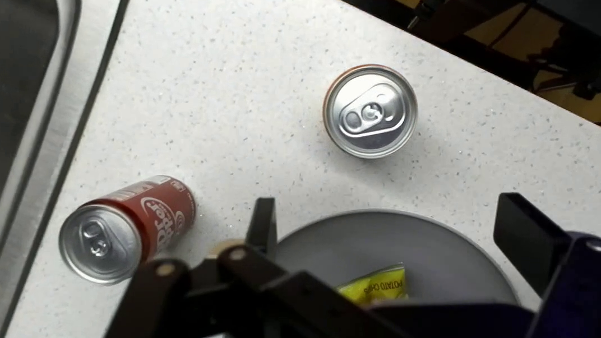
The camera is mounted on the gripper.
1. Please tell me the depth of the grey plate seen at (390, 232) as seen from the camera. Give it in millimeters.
347
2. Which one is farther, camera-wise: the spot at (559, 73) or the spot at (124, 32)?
spot at (559, 73)
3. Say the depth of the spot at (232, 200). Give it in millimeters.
360
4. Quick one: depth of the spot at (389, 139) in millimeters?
240
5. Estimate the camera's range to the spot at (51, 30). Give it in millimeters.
470
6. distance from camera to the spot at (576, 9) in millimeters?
386
